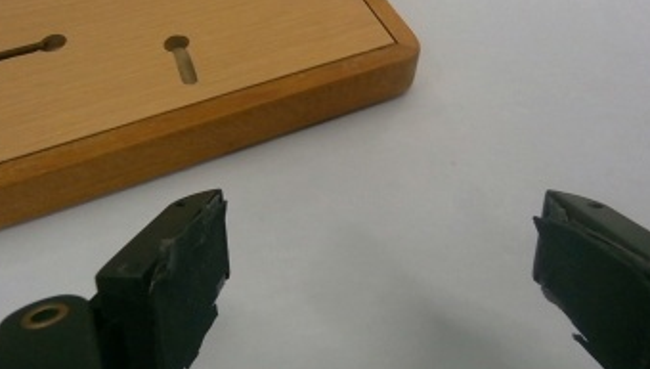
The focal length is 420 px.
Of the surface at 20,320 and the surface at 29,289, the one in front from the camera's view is the surface at 20,320.
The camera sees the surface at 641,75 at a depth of 18 cm.
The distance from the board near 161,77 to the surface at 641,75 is 20 cm.
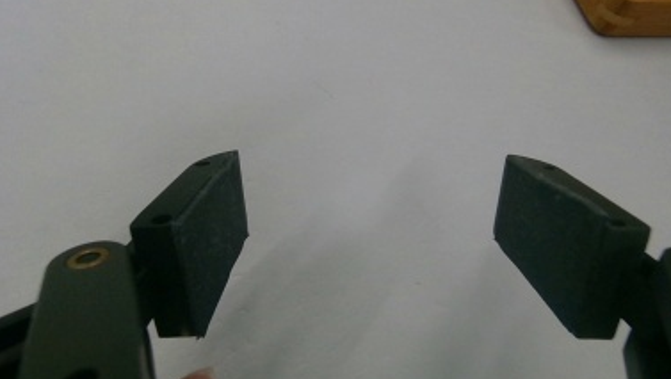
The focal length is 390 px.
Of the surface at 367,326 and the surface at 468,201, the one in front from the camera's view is the surface at 367,326.
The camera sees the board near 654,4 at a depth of 18 cm.
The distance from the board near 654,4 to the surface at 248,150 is 20 cm.
